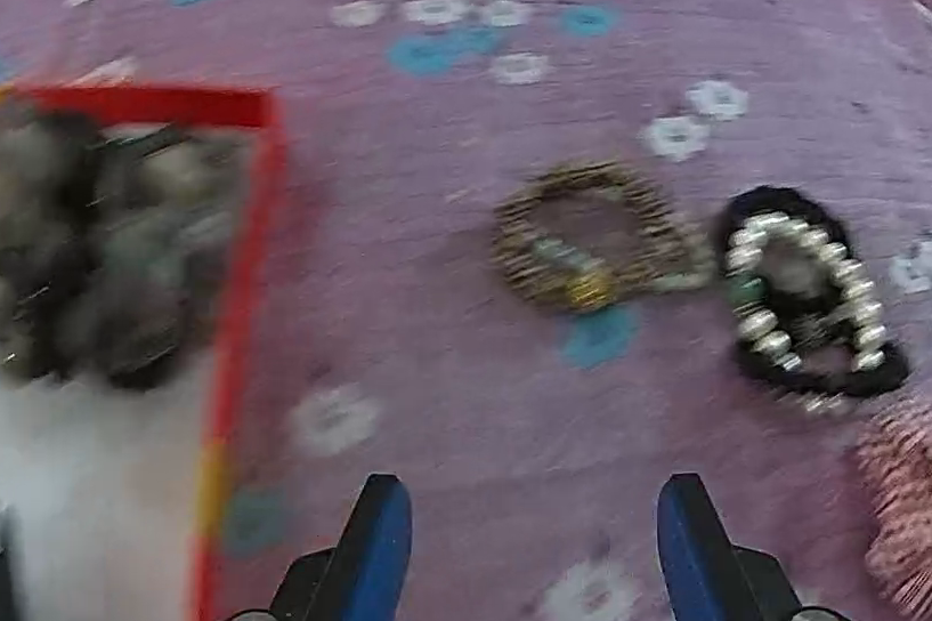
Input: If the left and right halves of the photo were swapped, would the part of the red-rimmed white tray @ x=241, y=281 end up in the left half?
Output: no
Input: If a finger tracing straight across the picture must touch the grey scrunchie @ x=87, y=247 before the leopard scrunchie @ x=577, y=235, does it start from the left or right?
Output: left
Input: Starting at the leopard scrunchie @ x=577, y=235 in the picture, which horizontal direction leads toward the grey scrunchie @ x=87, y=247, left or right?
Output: left
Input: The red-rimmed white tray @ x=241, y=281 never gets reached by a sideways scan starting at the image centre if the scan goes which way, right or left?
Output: right
